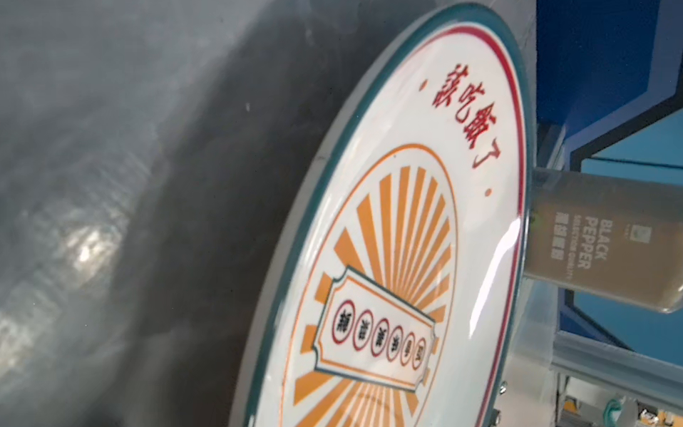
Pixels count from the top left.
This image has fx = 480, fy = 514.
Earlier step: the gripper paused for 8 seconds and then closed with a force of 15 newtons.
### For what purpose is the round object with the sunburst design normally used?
It is normally used for serving or holding food.

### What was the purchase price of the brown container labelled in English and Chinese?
The purchase price of the container cannot be determined from the photo.

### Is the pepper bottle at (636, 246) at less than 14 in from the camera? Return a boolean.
True

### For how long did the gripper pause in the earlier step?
The gripper paused for 8 seconds.

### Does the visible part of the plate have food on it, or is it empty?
The visible part of the plate is empty.

